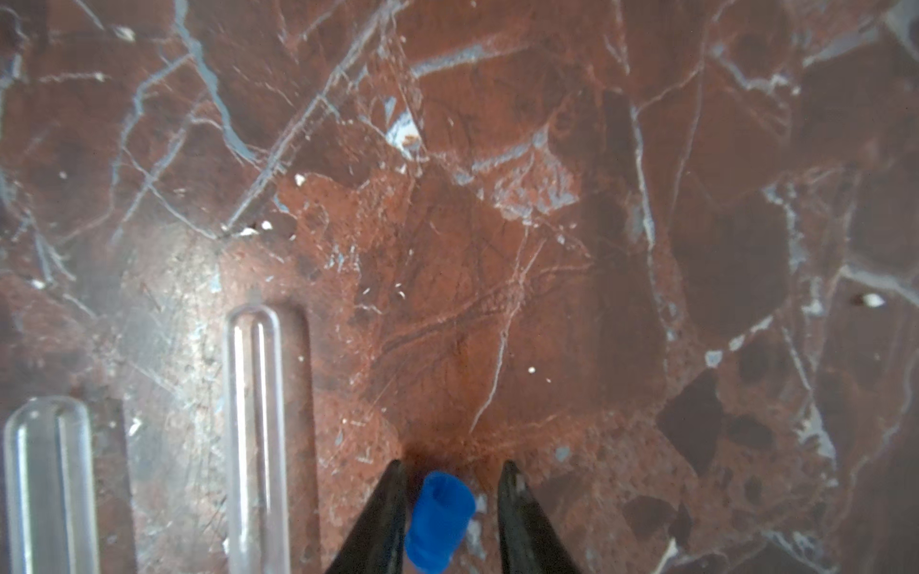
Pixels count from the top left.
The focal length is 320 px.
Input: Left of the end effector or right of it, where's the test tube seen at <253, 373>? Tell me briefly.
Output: Left.
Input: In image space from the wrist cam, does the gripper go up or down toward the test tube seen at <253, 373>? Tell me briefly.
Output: Needs to go up.
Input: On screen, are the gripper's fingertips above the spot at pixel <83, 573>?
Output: Yes.
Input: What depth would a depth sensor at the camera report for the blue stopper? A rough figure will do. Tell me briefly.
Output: 4 inches or so.
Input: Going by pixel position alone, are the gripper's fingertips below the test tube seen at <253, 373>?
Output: Yes.
